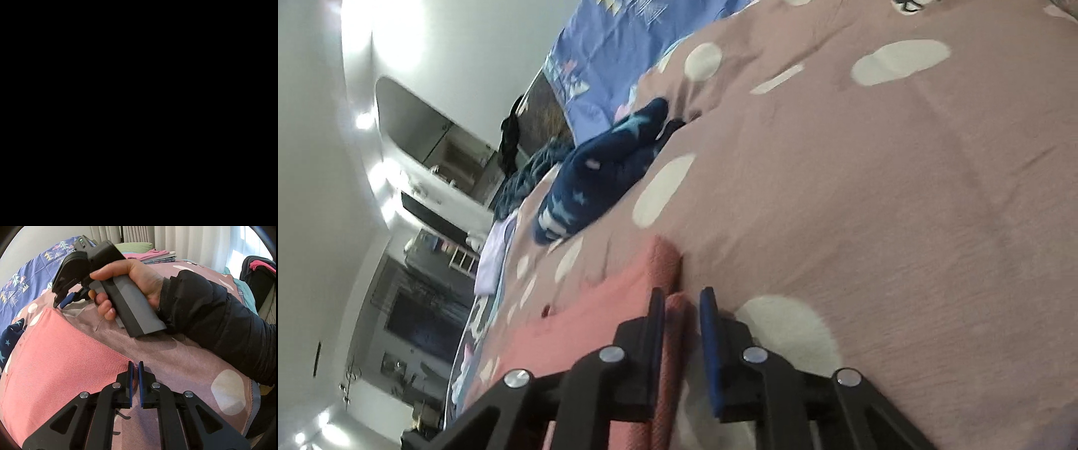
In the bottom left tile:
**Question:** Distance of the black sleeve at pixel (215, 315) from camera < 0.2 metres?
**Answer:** yes

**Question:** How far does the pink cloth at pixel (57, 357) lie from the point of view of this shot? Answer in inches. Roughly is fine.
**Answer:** 5

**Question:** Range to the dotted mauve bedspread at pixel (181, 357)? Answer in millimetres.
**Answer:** 119

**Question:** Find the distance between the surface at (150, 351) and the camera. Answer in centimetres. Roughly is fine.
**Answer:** 13

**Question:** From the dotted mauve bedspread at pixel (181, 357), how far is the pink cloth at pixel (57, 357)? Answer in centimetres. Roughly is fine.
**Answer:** 17

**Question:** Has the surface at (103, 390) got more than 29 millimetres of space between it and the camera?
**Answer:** yes

